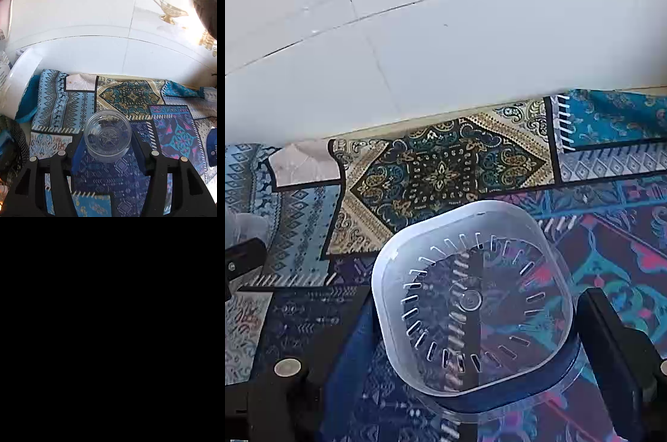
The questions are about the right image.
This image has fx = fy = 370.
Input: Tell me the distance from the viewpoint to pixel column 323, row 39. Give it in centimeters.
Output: 32.6 centimeters
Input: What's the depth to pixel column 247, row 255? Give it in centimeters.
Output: 21.0 centimeters
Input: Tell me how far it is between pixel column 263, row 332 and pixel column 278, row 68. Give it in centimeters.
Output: 27.9 centimeters
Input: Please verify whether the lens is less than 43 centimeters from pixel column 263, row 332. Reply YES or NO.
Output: YES
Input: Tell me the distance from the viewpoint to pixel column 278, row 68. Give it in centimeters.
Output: 35.5 centimeters
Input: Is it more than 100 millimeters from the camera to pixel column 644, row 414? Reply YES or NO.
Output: NO
